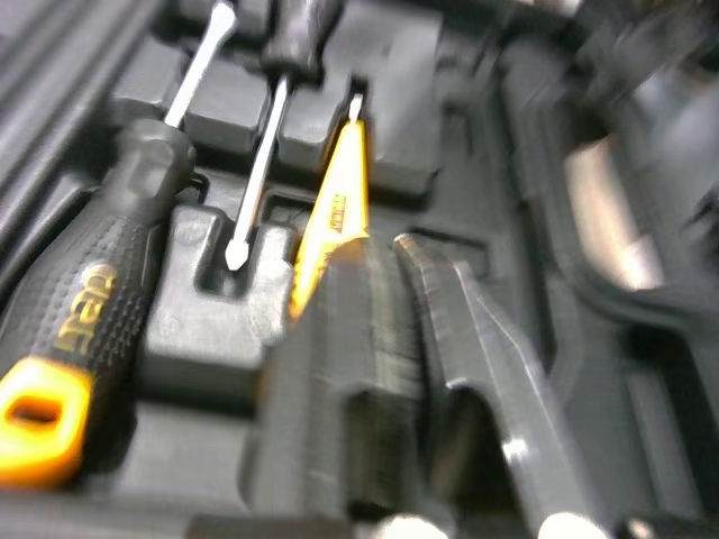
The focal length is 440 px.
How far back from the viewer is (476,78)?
161 mm

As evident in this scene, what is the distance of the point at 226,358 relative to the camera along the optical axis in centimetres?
8.3

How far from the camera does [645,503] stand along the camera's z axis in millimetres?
95

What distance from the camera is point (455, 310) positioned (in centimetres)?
6.4

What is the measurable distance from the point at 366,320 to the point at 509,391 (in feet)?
0.071

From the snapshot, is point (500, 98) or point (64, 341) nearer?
point (64, 341)

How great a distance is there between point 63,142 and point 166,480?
79mm

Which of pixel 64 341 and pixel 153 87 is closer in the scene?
pixel 64 341

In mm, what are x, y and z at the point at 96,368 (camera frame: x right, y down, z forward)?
(-46, 17, 76)

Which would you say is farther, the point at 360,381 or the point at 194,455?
the point at 194,455

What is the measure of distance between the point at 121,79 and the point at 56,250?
2.24 inches

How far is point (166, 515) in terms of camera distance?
0.056 meters

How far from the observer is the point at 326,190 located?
109mm

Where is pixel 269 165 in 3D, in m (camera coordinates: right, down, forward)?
(-0.024, -0.027, 0.116)

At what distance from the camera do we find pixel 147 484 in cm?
8.2

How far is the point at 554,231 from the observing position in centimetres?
12.1

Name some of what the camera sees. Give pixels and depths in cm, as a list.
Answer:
- small yellow screwdriver [338, 207]: 10.5 cm

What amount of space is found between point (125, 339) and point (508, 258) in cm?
9.4
